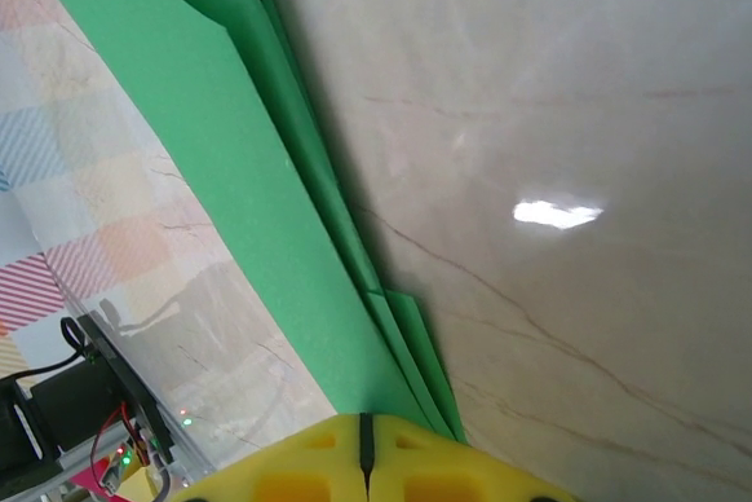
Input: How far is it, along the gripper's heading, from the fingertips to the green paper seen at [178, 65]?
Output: about 2.8 centimetres
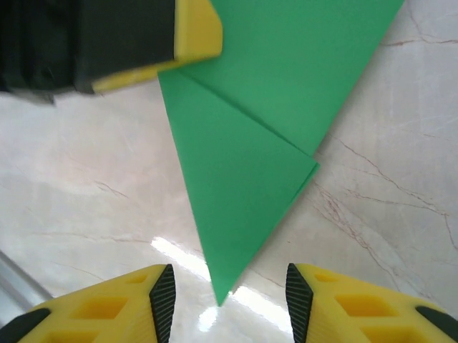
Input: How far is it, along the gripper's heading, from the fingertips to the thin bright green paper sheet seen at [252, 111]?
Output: about 7.6 centimetres
